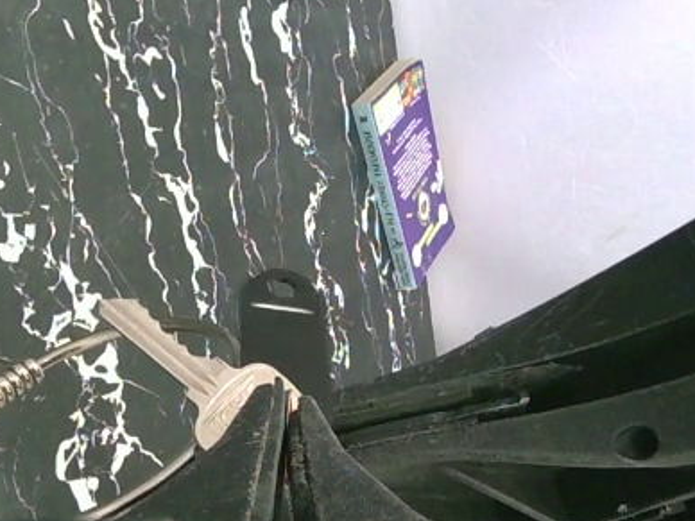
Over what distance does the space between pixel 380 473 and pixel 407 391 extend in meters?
0.021

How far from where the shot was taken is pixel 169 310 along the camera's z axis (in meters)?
0.411

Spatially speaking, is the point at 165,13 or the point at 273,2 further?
the point at 273,2

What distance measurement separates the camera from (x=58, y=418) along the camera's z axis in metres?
0.331

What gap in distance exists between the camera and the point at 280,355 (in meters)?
0.164

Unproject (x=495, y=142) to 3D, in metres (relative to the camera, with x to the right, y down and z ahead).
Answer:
(0.158, -0.126, 0.784)

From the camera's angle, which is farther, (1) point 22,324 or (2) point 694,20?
(2) point 694,20

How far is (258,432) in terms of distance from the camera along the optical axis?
0.367ft

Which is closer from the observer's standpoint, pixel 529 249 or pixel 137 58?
pixel 137 58

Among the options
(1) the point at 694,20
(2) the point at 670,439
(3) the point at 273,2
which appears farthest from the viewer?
(1) the point at 694,20

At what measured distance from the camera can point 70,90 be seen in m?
0.352

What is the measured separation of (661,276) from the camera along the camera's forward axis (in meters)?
0.176

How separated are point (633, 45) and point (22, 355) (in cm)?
63.0

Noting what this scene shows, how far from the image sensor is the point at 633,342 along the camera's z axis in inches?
6.90

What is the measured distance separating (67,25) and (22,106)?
55 millimetres

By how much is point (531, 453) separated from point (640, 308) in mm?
45

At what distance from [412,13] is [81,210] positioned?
1.735 feet

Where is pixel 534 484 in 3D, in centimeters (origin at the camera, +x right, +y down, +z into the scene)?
(4.7, 5.6, 17.5)

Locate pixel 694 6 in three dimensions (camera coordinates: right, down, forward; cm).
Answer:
(31.4, -23.0, 68.2)

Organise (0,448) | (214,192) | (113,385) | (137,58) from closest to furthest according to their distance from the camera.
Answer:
(0,448) < (113,385) < (137,58) < (214,192)

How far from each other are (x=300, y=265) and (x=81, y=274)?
0.225 metres

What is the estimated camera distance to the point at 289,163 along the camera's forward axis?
545 millimetres

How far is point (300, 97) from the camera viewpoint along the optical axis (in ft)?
1.852
